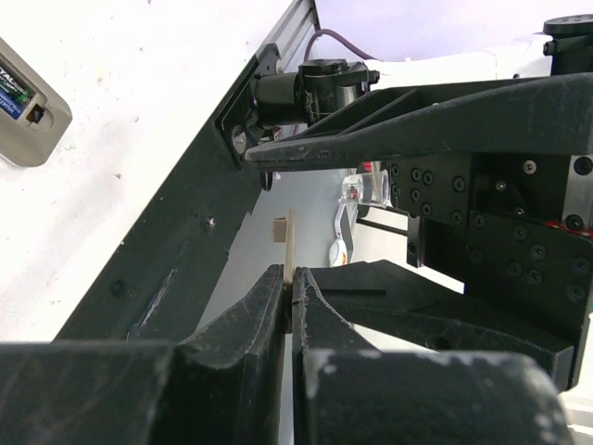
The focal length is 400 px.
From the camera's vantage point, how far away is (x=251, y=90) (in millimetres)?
484

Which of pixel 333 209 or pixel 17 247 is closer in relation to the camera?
pixel 17 247

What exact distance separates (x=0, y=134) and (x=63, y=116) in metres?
0.04

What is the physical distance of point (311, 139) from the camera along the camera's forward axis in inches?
6.26

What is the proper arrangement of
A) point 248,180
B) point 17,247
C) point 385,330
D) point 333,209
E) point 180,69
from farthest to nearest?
point 333,209 > point 248,180 > point 180,69 > point 17,247 > point 385,330

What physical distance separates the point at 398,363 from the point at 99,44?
32.8 cm

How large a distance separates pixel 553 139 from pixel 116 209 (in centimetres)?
28.6

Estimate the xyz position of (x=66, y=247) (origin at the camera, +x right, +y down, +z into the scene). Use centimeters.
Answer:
(-15.3, 1.6, 26.7)

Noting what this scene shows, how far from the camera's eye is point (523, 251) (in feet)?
0.48

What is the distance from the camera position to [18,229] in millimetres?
237

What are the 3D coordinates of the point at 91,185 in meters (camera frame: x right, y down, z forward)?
(-0.145, -0.026, 0.285)

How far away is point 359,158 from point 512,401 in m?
0.12

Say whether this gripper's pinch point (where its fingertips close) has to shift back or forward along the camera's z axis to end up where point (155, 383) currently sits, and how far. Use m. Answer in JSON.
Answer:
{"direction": "back", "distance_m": 0.116}

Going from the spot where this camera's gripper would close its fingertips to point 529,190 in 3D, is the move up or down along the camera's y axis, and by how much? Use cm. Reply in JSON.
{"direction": "up", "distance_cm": 3.0}

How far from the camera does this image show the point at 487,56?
42.5cm

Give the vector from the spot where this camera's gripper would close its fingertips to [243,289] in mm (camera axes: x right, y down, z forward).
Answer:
(-63, 64, 348)

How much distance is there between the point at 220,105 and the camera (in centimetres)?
44.2

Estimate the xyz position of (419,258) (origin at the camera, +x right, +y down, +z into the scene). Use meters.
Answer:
(0.059, 0.017, 0.191)

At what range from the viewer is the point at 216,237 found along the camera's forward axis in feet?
1.43

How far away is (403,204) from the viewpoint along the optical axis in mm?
194

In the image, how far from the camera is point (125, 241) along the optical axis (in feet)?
1.04

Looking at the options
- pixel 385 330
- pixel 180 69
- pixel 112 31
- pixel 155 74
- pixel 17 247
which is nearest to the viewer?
pixel 385 330

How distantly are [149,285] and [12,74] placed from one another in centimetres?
18.5

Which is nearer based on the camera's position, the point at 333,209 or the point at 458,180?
the point at 458,180

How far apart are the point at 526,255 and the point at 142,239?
0.28m

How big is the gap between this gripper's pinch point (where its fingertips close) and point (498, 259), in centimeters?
8.2

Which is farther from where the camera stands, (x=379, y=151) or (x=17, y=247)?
(x=17, y=247)
